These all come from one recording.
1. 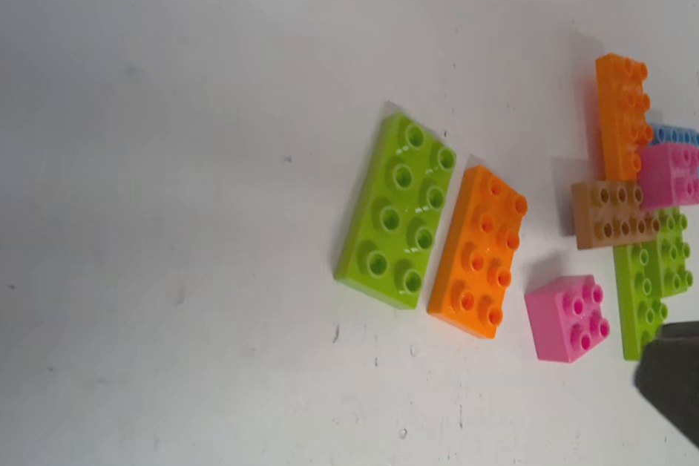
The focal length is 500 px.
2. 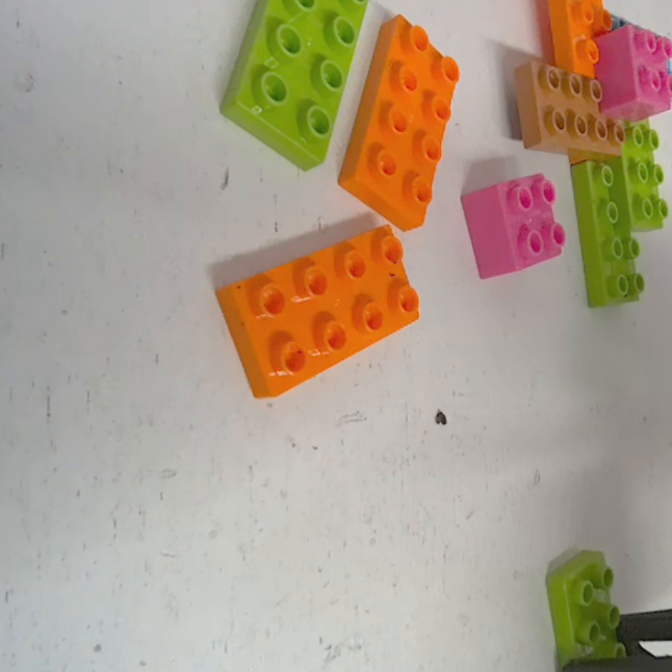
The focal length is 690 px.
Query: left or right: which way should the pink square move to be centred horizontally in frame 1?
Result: left
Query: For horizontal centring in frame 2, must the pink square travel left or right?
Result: left
